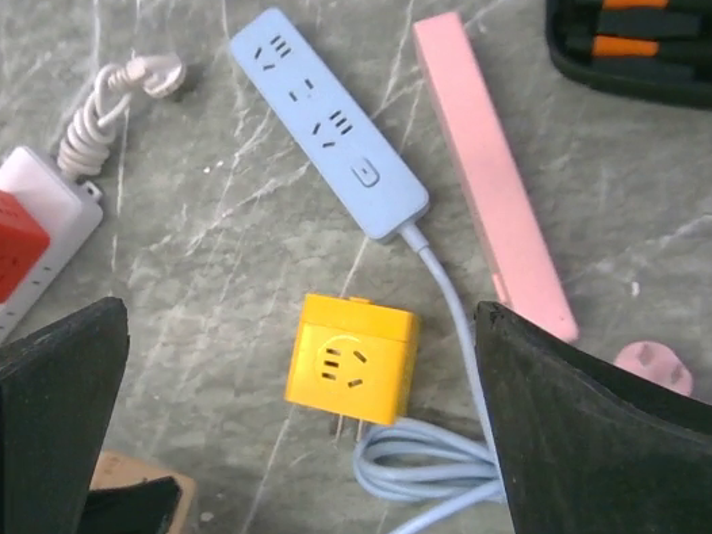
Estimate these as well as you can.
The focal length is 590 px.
The remaining forward travel before the fingers are even with the red cube at (16, 240) is 155 mm.
The distance separating the power strip at (371, 179) from the fingertips is 211 mm.
To bring the tool in line with the pink strip at (527, 281), nudge it right.
The red cube at (16, 240) lies to the gripper's left.
